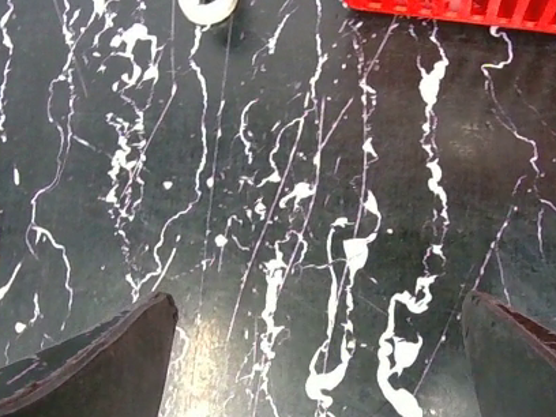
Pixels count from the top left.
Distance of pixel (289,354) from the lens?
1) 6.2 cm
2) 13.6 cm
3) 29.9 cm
3) 29.9 cm

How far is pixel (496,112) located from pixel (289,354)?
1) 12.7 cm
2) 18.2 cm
2) 18.2 cm

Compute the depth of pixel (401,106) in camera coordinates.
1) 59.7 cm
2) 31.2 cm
2) 31.2 cm

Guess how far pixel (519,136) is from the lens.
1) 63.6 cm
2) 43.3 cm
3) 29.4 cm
3) 29.4 cm

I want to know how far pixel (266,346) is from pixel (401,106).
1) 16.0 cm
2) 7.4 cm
1) 16.0 cm

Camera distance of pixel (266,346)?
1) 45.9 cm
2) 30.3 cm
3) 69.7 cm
2) 30.3 cm

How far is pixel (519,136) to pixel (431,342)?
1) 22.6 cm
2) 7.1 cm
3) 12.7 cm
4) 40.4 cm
3) 12.7 cm

